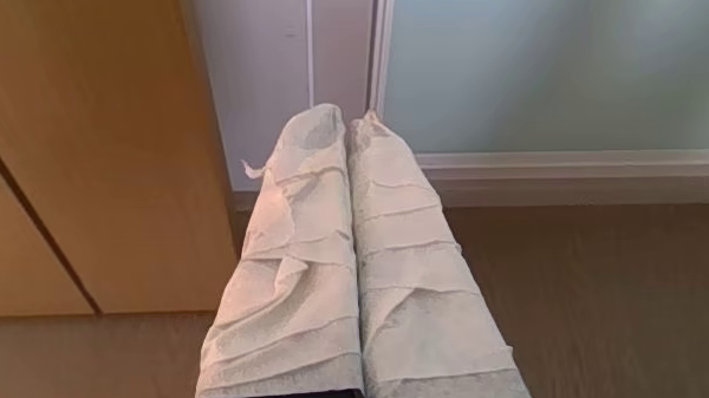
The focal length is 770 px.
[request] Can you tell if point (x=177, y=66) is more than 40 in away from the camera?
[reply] No.
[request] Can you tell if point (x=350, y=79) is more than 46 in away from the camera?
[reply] No.
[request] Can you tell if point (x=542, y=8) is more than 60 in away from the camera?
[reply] No.
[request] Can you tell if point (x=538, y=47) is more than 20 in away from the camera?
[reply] Yes.
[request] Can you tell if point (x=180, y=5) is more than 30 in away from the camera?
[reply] No.
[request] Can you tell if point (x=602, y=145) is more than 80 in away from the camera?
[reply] No.
